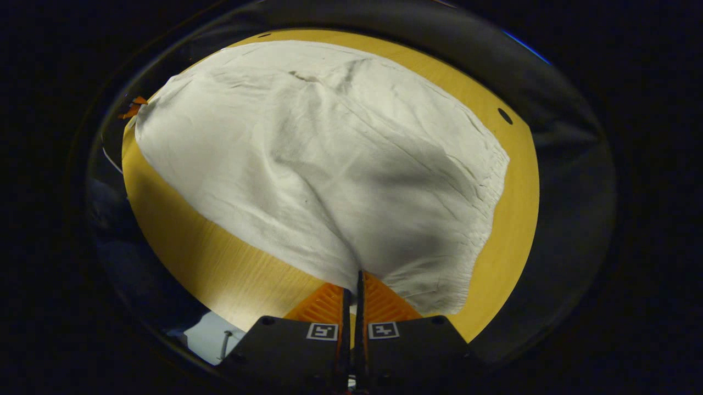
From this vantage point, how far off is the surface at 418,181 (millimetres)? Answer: 173
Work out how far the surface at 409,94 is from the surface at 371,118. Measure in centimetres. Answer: 8.6
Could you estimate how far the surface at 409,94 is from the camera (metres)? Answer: 0.187
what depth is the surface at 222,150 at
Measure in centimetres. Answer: 14.5
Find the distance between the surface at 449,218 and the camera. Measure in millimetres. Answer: 174
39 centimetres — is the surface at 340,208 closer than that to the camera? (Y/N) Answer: Y
